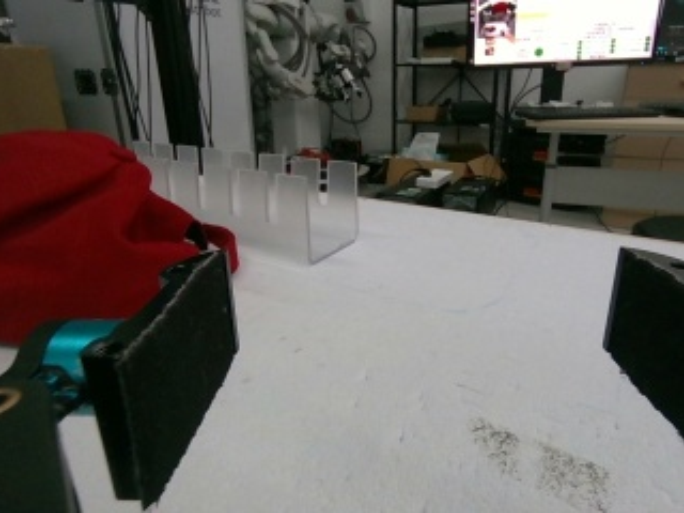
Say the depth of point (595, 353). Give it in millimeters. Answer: 227 mm
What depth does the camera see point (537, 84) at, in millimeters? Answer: 2840 mm
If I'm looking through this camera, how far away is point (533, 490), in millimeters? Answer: 155 mm
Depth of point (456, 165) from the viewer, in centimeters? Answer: 245.0 cm
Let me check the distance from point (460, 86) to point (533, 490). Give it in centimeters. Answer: 330.0 cm
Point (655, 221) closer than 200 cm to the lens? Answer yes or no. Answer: yes
